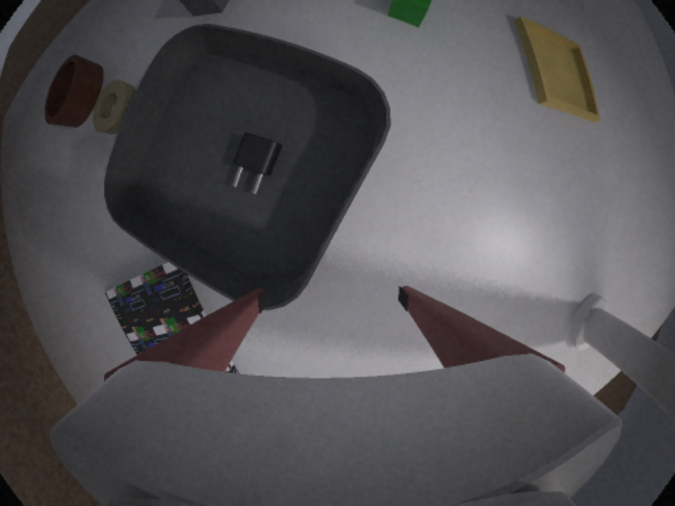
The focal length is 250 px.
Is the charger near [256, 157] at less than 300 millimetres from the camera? Yep
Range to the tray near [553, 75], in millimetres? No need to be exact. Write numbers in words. One hundred sixty-five millimetres
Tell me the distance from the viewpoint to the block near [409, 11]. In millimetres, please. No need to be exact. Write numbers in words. One hundred forty-six millimetres
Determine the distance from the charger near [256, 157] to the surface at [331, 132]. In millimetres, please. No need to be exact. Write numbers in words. Sixty-five millimetres
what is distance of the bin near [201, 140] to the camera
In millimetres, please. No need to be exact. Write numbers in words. One hundred ninety-one millimetres
